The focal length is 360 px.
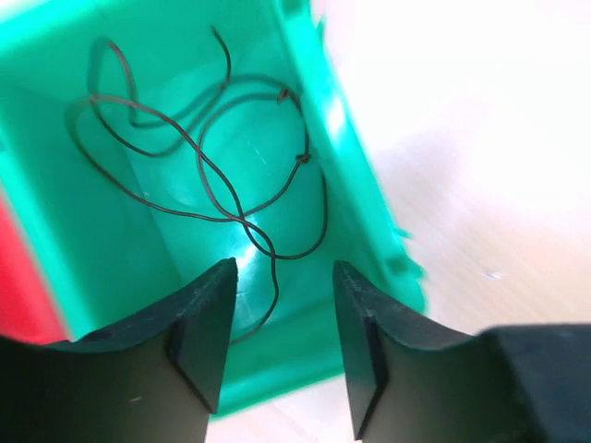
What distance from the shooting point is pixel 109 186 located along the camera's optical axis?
0.187m

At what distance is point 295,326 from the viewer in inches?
8.04

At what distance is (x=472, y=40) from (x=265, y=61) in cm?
11.0

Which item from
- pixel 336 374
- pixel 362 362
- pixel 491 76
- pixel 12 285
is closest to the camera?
pixel 362 362

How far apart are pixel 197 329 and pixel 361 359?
41 mm

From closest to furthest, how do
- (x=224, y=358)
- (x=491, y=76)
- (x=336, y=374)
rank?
(x=224, y=358), (x=336, y=374), (x=491, y=76)

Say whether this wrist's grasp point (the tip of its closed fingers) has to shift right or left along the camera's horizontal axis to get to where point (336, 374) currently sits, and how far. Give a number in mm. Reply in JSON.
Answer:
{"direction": "right", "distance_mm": 23}

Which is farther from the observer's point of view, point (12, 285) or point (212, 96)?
point (12, 285)

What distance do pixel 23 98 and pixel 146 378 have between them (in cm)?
16.1

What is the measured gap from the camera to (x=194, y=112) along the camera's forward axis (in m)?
0.203

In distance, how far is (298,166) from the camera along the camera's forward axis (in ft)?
0.661

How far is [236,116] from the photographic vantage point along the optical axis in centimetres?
20.1

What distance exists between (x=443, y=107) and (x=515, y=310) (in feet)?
0.393

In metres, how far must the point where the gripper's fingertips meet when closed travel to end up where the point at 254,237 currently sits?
0.062

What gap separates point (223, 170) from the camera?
20.5 cm

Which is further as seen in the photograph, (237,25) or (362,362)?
(237,25)

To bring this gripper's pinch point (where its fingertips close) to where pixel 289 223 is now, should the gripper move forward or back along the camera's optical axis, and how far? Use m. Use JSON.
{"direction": "forward", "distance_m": 0.056}

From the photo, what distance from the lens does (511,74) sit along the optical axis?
188mm

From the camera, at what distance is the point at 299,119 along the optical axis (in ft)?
0.652

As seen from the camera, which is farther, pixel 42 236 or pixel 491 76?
pixel 491 76

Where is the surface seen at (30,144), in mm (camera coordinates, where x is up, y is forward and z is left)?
(35, 151, 114)

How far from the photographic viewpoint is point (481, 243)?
7.83 inches

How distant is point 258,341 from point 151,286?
0.065m

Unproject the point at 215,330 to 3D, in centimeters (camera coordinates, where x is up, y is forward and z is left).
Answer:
(-3.2, 11.2, 2.6)

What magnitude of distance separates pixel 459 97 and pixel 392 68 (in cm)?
3.9

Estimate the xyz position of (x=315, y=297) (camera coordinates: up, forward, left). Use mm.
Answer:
(-41, 209, -10)

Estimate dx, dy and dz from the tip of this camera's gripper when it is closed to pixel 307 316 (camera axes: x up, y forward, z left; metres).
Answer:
(-0.035, 0.058, -0.011)
